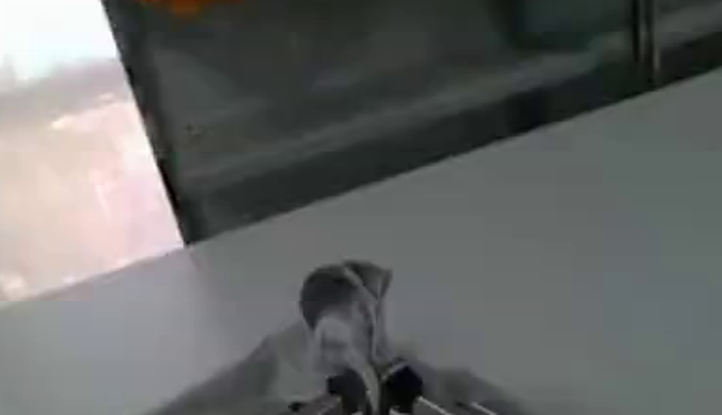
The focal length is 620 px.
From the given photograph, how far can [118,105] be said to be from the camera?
5.247 feet

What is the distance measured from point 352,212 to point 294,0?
40.03 inches

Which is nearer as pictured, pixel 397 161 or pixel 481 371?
pixel 481 371

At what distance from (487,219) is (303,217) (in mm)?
189

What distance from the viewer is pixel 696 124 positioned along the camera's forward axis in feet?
2.048

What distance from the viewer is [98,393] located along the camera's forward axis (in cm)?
39.4

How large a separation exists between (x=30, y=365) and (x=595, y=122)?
0.607m

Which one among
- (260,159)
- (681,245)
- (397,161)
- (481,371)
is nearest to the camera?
(481,371)

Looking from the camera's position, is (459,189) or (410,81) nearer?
(459,189)

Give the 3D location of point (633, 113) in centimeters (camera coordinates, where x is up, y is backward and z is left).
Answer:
(10.4, -69.9, -30.0)

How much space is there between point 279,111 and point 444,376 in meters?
1.193

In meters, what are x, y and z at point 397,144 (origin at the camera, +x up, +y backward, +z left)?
(0.161, -1.616, -0.092)

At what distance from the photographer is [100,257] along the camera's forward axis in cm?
169.5

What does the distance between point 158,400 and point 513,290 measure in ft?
0.778

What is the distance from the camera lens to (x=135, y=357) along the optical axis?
0.427 m

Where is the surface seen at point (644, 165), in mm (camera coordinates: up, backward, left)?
(37, -558, -250)

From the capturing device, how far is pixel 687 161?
1.778 feet

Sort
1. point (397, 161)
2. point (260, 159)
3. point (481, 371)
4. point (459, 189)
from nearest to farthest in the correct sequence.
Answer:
point (481, 371), point (459, 189), point (260, 159), point (397, 161)

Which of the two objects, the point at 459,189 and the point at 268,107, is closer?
the point at 459,189

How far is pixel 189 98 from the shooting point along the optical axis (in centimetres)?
145.8

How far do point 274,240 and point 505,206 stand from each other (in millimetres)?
213

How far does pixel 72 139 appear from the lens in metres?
1.595

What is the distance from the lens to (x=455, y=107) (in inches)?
48.96
